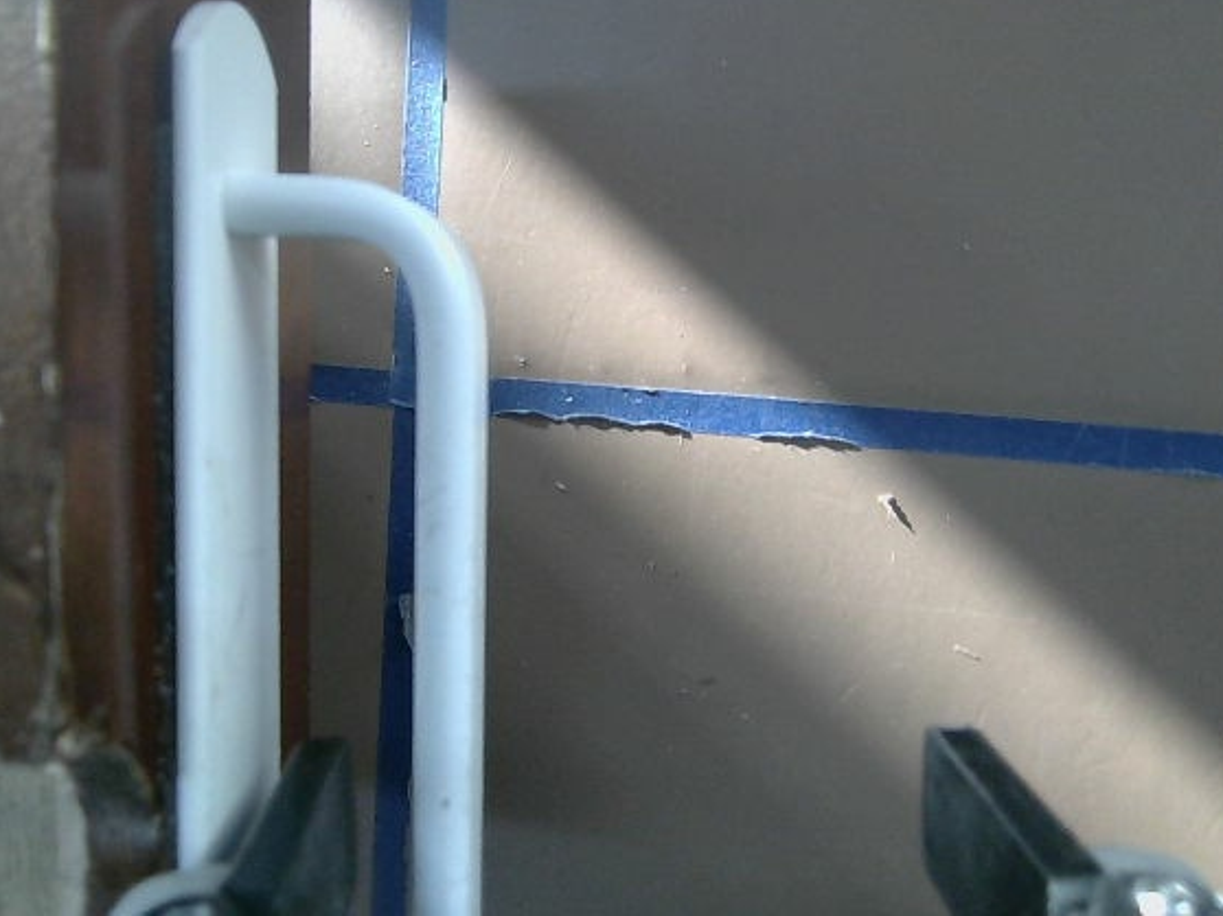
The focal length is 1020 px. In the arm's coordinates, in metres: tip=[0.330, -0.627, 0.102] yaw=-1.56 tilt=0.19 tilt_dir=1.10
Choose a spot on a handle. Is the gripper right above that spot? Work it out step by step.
Handle: pixel (446, 524)
Going straight down, the gripper lands at: (675, 615)
Error right in the image ~ -0.017 m
Error up in the image ~ 0.043 m
Image right, in the arm's axes = (cos(yaw), sin(yaw)) = (cos(-1.56), sin(-1.56)) = (0.011, -1.000)
Image up, in the arm's axes = (-sin(yaw), cos(yaw)) = (1.000, 0.011)
Move = error right * image right + error up * image up = -0.017 * (0.011, -1.000) + 0.043 * (1.000, 0.011) = (0.043, 0.017) m
Target = tip + move = (0.330, -0.627) + (0.043, 0.017) = (0.373, -0.610) m
Length of the move = sqrt(0.043**2 + 0.017**2) = 0.046 m
Lined up (within 0.02 m)? 0.046 >= 0.02, so no
